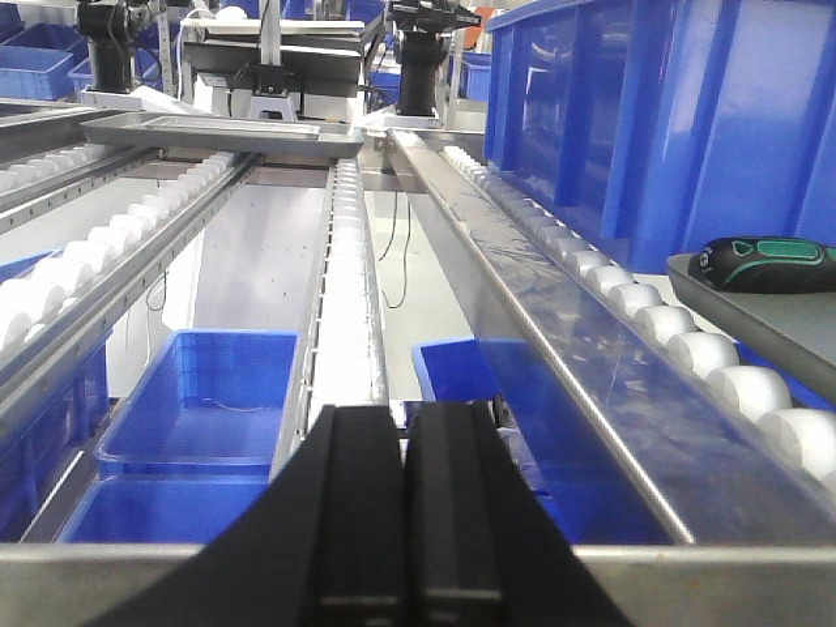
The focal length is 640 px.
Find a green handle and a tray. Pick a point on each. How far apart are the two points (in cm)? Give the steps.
Green handle: pixel (772, 261), depth ≈ 34.5 cm
Tray: pixel (758, 307), depth ≈ 32.8 cm
Offset across the image ≈ 2.9 cm
Depth offset = 34.5 - 32.8 = 1.7 cm
Distance = sqrt(offset across the image^2 + depth offset^2) = sqrt(2.9^2 + 1.7^2) = 3.4 cm
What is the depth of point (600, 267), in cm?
41.3
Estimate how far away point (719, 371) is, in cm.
27.7
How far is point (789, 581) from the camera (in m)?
0.129
